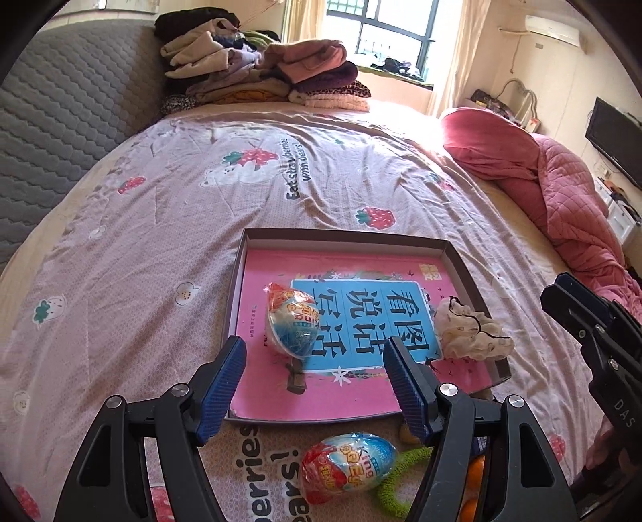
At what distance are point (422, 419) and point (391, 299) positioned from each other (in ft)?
0.761

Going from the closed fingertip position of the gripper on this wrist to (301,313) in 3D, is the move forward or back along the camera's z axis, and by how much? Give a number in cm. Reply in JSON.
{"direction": "forward", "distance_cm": 7.6}

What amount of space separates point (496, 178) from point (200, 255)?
0.856m

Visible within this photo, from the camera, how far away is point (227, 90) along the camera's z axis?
827 millimetres

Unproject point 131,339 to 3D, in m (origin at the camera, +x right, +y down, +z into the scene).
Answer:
(-0.198, 0.068, 0.202)

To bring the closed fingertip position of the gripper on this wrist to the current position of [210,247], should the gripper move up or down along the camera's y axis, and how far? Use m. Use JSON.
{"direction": "up", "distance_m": 0.071}

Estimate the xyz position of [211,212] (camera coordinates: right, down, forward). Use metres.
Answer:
(-0.162, -0.096, 0.347)

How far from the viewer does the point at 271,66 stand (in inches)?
32.15

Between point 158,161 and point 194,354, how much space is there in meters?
0.465

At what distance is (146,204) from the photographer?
1.121 feet

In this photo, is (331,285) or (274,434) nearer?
(274,434)

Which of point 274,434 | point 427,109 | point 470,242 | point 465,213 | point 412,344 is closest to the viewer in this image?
point 274,434

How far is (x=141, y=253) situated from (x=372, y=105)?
133.4 cm

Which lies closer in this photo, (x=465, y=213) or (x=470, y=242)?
(x=470, y=242)

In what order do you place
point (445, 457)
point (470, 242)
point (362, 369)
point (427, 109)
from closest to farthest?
point (445, 457), point (362, 369), point (470, 242), point (427, 109)

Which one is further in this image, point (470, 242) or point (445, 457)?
point (470, 242)

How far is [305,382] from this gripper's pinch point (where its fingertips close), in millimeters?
106

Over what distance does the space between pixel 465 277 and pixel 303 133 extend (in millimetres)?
525

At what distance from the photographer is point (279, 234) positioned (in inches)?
12.24

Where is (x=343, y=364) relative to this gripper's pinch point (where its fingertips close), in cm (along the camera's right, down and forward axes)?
(2.6, 5.2, 10.0)

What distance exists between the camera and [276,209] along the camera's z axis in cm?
37.3

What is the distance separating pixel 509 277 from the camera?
1.156ft

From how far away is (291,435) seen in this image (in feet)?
0.592

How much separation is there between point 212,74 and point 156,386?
45.96 inches

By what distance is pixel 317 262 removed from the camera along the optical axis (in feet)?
1.032

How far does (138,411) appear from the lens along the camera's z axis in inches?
2.39

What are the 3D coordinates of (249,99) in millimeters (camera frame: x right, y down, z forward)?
(-296, -772, 862)
